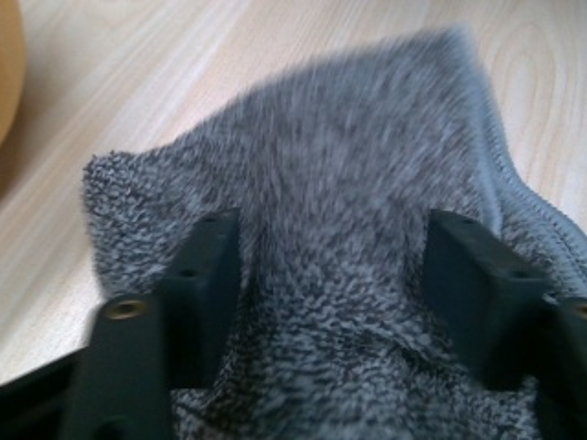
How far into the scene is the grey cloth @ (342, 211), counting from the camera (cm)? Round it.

About 11 cm.

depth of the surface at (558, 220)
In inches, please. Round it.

About 5 in.

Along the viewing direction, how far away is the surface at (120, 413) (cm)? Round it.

About 5 cm.

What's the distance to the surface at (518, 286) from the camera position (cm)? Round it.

About 7 cm.

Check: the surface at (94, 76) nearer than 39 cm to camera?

Yes.

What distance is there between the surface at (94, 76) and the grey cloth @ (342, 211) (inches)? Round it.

About 5 in.

